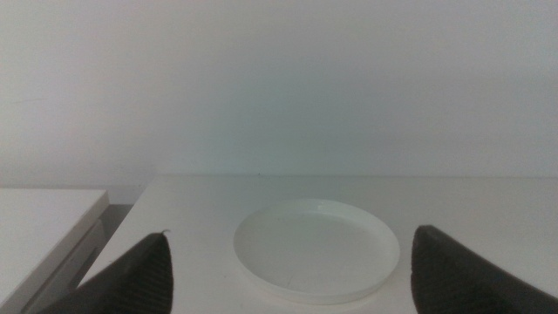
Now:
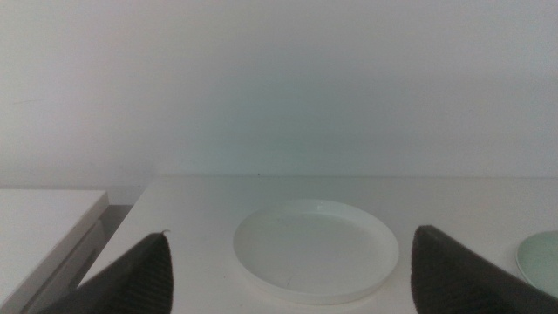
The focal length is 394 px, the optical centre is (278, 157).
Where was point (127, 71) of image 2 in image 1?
[128, 71]
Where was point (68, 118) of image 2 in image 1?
[68, 117]
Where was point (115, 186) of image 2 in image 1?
[115, 185]
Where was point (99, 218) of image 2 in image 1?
[99, 218]
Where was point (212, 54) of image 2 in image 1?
[212, 54]
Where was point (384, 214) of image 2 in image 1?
[385, 214]
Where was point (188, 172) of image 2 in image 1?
[188, 171]
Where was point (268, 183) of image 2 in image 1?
[268, 183]
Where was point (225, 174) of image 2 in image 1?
[225, 174]
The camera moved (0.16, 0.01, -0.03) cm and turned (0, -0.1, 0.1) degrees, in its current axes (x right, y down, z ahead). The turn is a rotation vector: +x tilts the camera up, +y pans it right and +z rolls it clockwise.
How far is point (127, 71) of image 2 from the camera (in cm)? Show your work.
In image 1: (128, 71)
Lens distortion: small
Without the rotation = (128, 71) rotated by (0, 0.1, -0.1) degrees = (129, 71)
Shift in x = 129 - 127 = 2 px, too small to triangulate
Depth ≈ 59.5 cm
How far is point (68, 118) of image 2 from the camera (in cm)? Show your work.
In image 1: (68, 117)
Lens distortion: small
Without the rotation = (68, 117) rotated by (0, 0.1, -0.1) degrees = (69, 117)
Shift in x = 69 - 68 = 1 px, too small to triangulate
Depth ≈ 62.4 cm
